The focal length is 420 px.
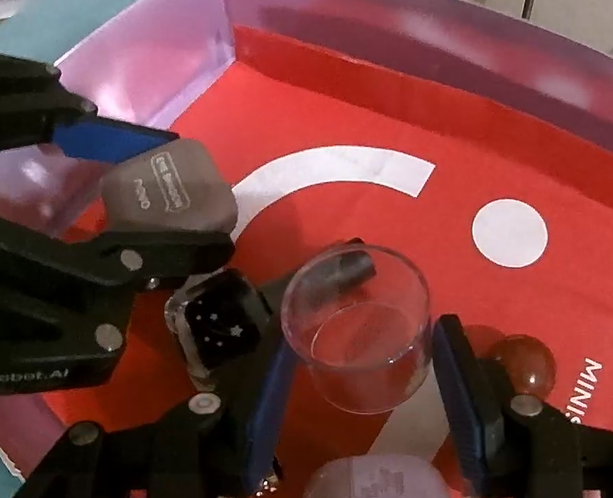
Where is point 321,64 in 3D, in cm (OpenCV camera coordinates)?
(0.6, -9.0, 19.3)

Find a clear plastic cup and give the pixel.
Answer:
(362, 340)

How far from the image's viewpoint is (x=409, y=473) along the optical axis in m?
0.105

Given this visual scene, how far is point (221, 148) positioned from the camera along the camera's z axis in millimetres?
202

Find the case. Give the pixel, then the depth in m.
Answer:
[170, 189], 0.150 m

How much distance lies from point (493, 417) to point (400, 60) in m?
0.158

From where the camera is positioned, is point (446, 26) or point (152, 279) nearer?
point (152, 279)

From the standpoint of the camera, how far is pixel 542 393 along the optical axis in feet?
0.350

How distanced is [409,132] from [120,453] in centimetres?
17.2

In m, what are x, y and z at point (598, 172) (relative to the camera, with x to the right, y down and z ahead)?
(0.120, -0.031, 0.142)

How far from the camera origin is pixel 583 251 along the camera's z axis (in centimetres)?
14.5

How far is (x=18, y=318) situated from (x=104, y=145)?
0.090 meters

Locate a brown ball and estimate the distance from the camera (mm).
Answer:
(524, 360), 112 mm

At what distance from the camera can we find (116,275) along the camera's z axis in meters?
0.105

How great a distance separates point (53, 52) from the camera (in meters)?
0.300

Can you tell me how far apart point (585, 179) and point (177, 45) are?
214 millimetres

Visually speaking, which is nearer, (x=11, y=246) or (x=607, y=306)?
(x=11, y=246)

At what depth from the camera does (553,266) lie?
0.478 feet

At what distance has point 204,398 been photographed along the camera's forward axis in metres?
0.082

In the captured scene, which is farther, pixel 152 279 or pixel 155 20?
pixel 155 20
